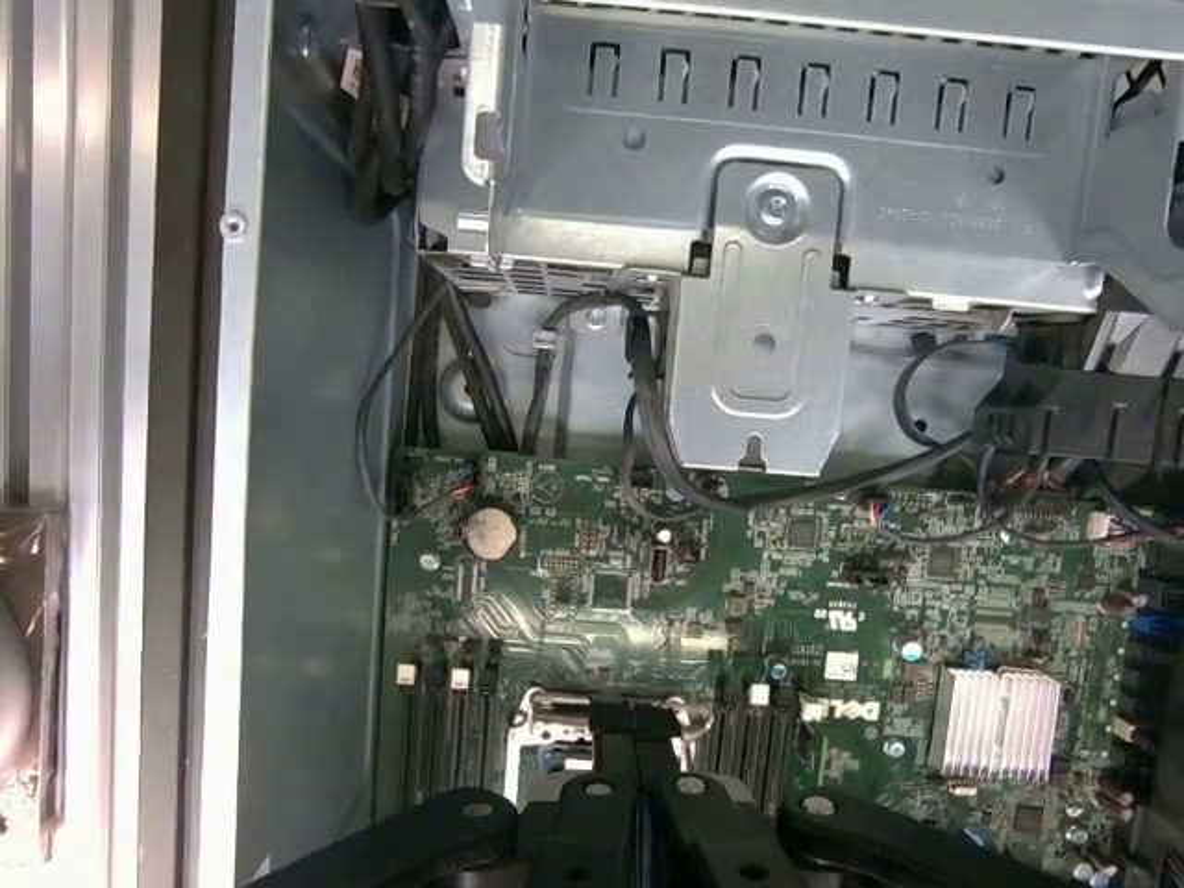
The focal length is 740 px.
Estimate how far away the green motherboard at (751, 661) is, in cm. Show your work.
True size ≈ 30.5 cm
Edge pixels: (386, 628), (1116, 694)
Size in pixels = √((1116 − 386)² + (694 − 628)²) = 733 px
Distance = focal length × true size / size in pixels = 740 × 30.5 / 733 = 30.8 cm
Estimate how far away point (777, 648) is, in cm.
30.0
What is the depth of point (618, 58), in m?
0.197
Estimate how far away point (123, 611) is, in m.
0.323
